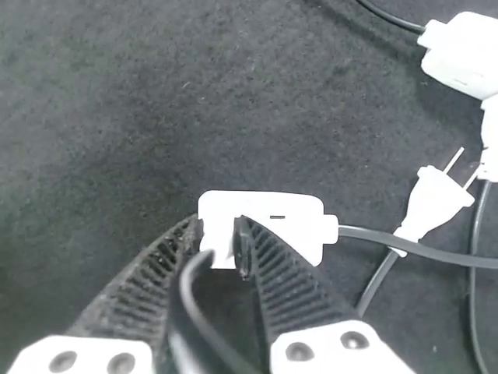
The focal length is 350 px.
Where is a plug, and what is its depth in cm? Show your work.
Location: (438, 198)
Opposite edges: (417, 173), (449, 220)
Size in the image = √((449 - 417)² + (220 - 173)²) = 57 px
Actual size ≈ 2.3 cm
Distance = focal length · actual size / size in the image = 350 · 2.3 / 57 = 14.1 cm
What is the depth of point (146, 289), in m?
0.094
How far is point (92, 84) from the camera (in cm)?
15.6
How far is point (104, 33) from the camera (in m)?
0.158
